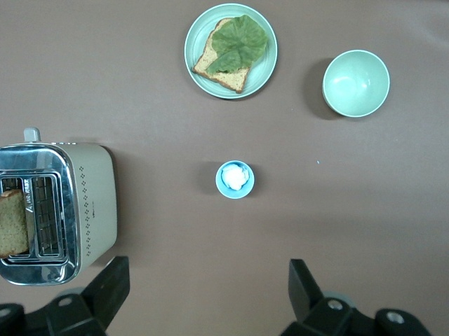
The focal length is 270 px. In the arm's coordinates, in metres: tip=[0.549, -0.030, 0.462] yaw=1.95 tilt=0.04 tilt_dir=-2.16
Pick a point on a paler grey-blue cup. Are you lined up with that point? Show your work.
Paler grey-blue cup: at (235, 179)
Where the gripper would land: (227, 189)
Error right in the picture ≈ 0.018 m
Error up in the picture ≈ 0.021 m
Picture right, in the arm's axes = (cos(yaw), sin(yaw)) = (cos(1.95), sin(1.95)) = (-0.370, 0.929)
Picture up, in the arm's axes = (-sin(yaw), cos(yaw)) = (-0.929, -0.370)
Move = error right × picture right + error up × picture up = 0.018 × (-0.370, 0.929) + 0.021 × (-0.929, -0.370) = (-0.026, 0.009) m
Goal = tip + move = (0.549, -0.030) + (-0.026, 0.009) = (0.523, -0.021) m
Length of the move = √((-0.026)² + 0.009²) = 0.028 m
Lined up (within 0.02 m)? 0.028 ≥ 0.02, so no
